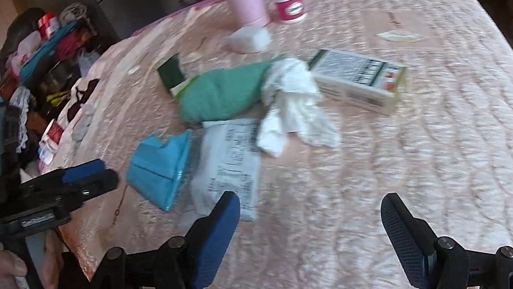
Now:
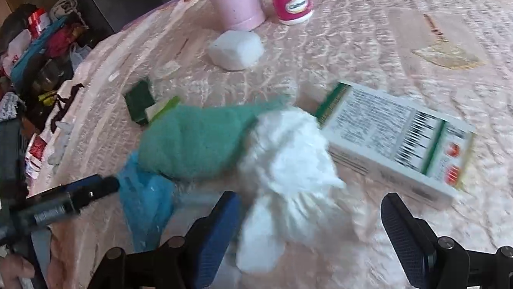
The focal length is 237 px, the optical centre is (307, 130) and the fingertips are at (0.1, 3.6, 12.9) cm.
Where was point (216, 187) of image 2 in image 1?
[241, 118]
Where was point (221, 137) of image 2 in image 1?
[247, 81]
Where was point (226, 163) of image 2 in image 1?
[251, 96]
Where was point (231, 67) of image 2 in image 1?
[247, 51]
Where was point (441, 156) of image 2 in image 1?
[381, 78]
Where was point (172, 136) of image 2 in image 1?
[211, 89]
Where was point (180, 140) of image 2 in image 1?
[218, 90]
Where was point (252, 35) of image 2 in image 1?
[263, 29]
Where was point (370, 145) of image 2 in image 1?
[338, 76]
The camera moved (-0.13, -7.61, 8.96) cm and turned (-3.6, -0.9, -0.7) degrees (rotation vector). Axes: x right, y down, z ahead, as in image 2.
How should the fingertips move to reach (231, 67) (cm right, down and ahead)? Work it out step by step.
In image 1: (247, 51)
Lens distortion: too large to triangulate
Estimated depth ~ 25.2 cm
Right of the camera ~ -8.6 cm
Down from the camera ~ -7.1 cm
From the fingertips = (right, down, depth) - fingertips = (-8.6, -7.1, 25.2) - (0.1, 3.6, 12.9) = (-8.7, -10.7, 12.3) cm
Is that point where the fingertips would close? no
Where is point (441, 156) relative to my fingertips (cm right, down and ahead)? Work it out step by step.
In image 1: (381, 78)
Lens distortion: too large to triangulate
Estimated depth ~ 11.7 cm
Right of the camera ~ 7.5 cm
Down from the camera ~ 1.5 cm
From the fingertips = (right, down, depth) - fingertips = (7.5, 1.5, 11.7) - (0.1, 3.6, 12.9) = (7.4, -2.1, -1.2) cm
Is that point where the fingertips would close? no
